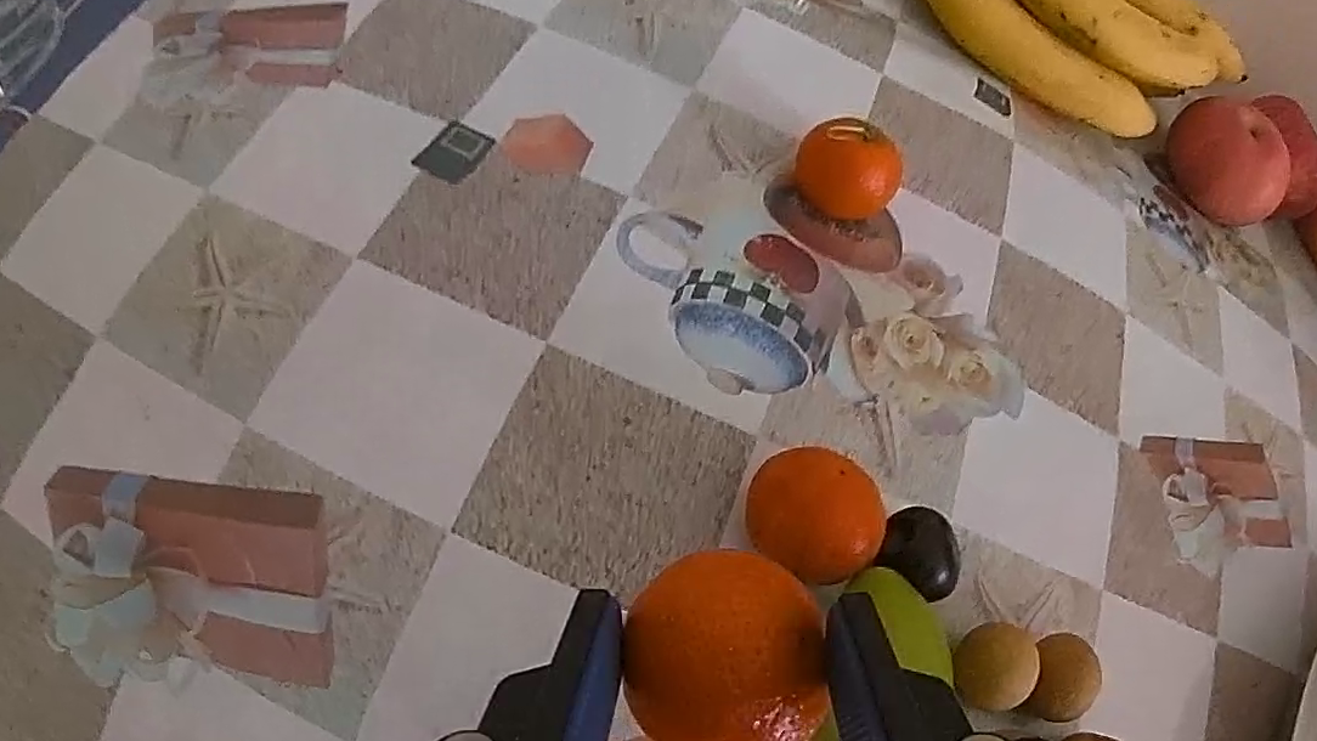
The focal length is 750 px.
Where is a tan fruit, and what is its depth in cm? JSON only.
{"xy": [1069, 669], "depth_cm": 19.2}
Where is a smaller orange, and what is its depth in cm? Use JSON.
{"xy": [847, 170], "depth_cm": 23.9}
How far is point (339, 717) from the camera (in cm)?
15.7
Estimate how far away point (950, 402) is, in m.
0.242
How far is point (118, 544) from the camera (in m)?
0.153
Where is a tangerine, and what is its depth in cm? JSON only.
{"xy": [725, 635], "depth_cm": 11.3}
